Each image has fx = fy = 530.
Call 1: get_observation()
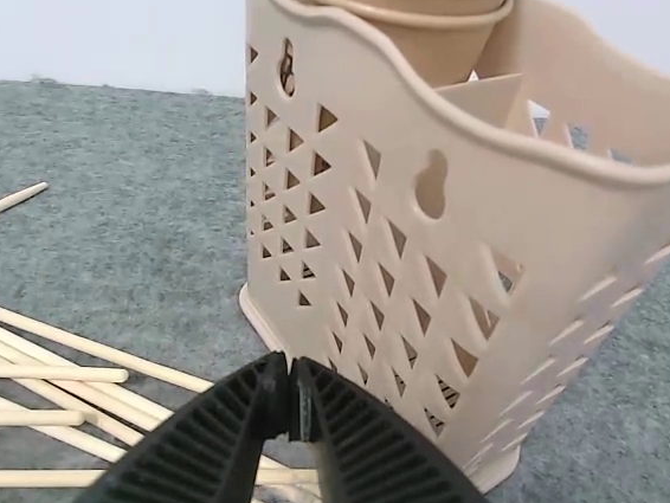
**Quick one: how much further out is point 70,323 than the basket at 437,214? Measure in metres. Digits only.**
0.114

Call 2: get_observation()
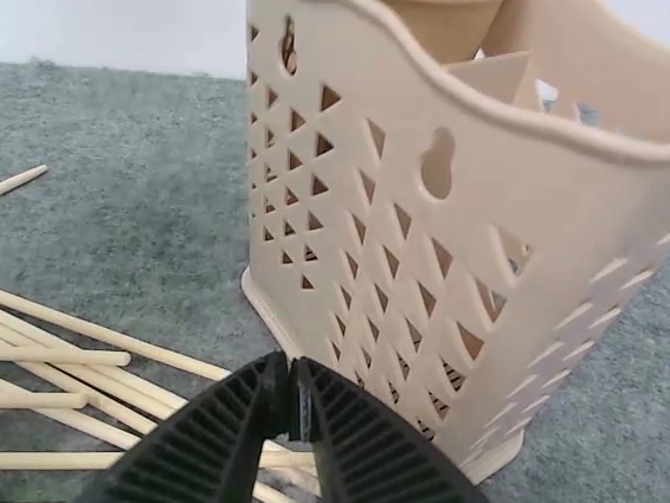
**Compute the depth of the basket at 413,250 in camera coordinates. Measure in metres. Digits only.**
0.140

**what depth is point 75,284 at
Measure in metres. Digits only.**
0.251

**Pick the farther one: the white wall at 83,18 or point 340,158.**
white wall at 83,18

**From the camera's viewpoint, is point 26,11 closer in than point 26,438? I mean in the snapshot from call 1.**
No.

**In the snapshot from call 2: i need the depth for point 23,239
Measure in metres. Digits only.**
0.267

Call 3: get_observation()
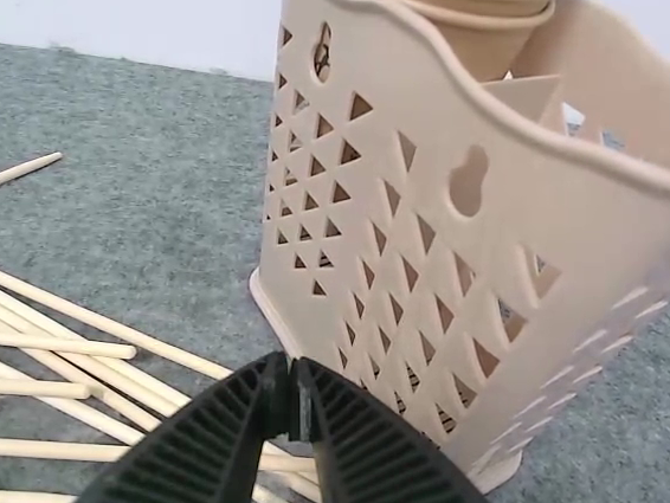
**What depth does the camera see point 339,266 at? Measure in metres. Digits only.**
0.186

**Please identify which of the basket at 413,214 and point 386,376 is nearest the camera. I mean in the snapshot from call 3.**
basket at 413,214

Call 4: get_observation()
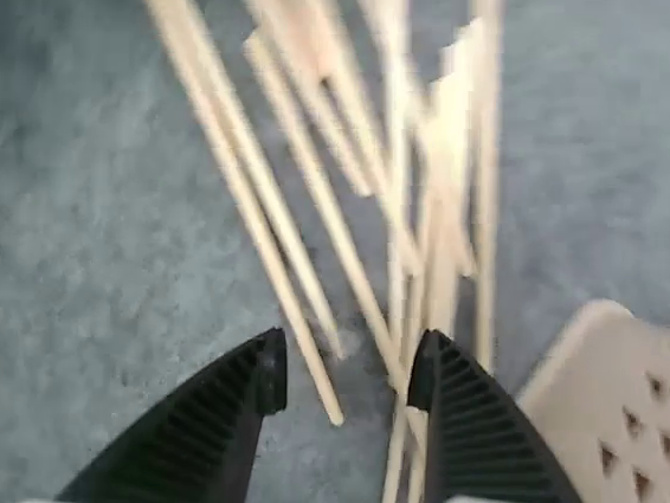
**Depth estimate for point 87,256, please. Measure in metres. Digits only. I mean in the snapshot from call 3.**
0.259

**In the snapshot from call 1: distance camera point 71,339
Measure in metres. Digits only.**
0.231

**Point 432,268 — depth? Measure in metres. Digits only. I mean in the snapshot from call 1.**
0.134

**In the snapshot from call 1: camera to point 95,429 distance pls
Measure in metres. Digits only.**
0.204

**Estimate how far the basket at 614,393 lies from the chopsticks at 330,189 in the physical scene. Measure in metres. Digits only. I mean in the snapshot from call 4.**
0.135

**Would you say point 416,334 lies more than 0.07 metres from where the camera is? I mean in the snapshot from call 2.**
Yes.

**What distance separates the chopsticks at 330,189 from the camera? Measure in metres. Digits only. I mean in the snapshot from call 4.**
0.202

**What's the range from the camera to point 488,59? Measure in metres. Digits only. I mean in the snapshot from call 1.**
0.182

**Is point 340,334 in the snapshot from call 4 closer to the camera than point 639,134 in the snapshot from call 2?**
No.

